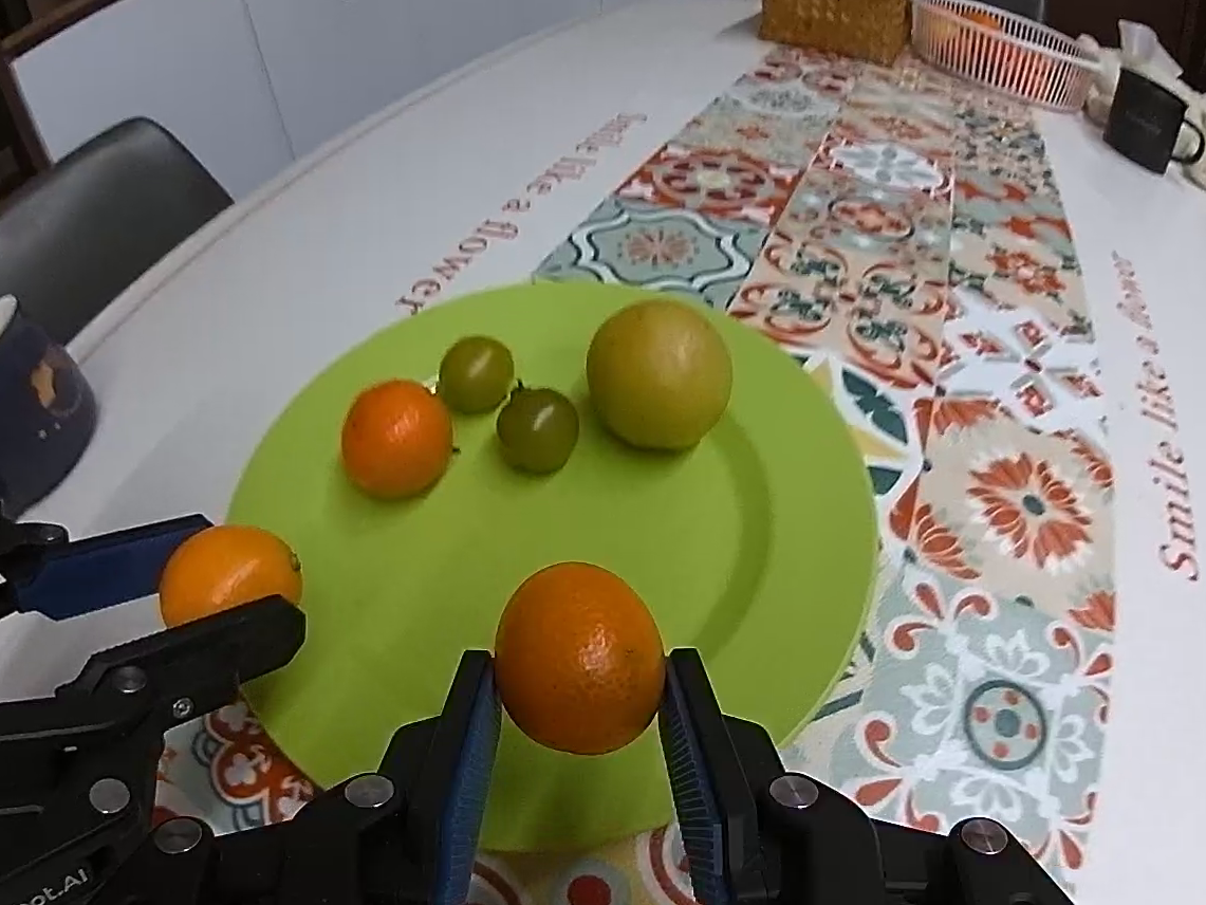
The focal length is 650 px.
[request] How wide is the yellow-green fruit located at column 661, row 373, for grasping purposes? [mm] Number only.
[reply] 47
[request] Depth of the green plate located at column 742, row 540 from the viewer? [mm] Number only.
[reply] 203
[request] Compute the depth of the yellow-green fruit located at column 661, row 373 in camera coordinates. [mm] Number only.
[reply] 201
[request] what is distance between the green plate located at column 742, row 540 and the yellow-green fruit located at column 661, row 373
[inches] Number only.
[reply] 2
